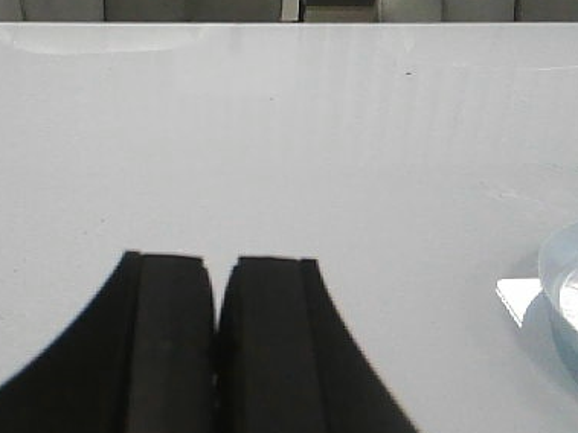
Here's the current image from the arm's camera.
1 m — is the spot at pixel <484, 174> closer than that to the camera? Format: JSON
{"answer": true}
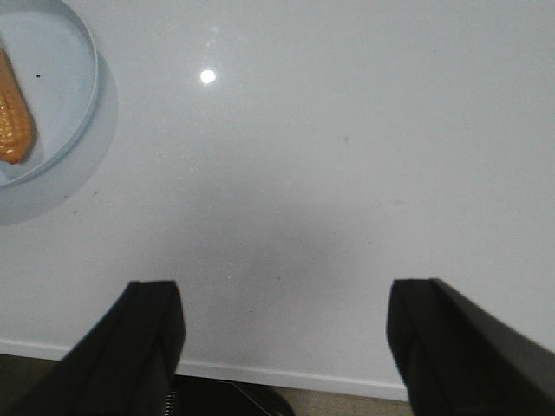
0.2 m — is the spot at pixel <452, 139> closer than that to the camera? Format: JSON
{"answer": false}
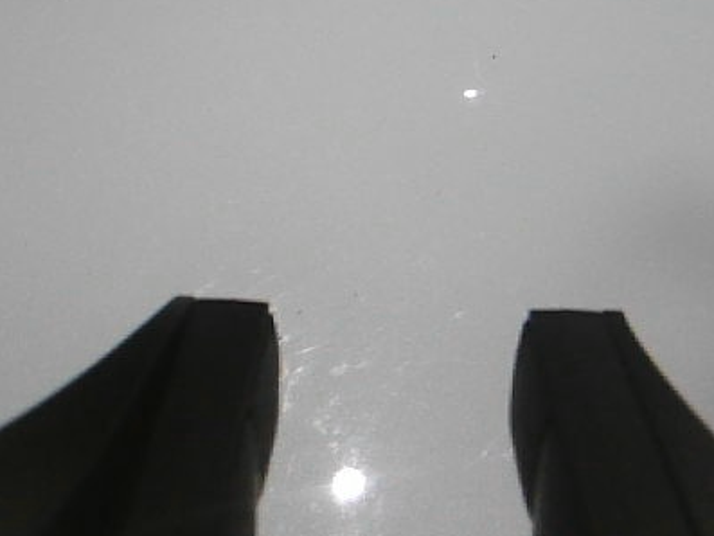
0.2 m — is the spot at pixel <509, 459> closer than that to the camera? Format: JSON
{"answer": false}
